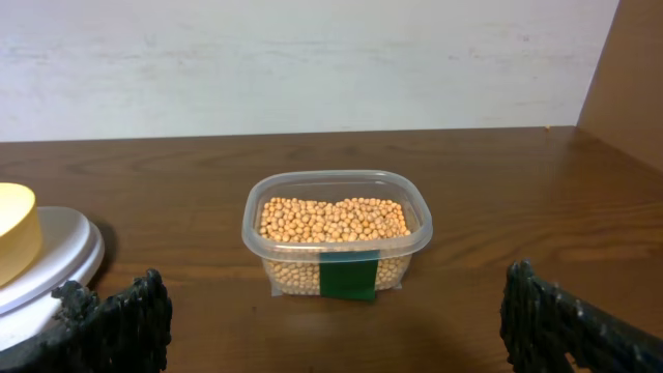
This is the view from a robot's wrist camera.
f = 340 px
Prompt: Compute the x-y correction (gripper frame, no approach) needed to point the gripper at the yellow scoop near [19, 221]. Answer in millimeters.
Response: 238 mm to the left, 60 mm down

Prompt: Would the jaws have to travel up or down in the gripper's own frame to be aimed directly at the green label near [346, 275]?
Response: down

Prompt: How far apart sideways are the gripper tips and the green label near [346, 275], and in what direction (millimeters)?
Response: 14 mm to the right

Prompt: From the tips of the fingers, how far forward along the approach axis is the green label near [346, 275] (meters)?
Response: around 0.147 m

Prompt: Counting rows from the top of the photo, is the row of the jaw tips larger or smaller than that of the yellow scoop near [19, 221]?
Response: larger

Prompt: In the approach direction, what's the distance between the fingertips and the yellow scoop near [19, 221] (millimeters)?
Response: around 147 mm

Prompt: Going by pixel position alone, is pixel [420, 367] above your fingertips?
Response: no

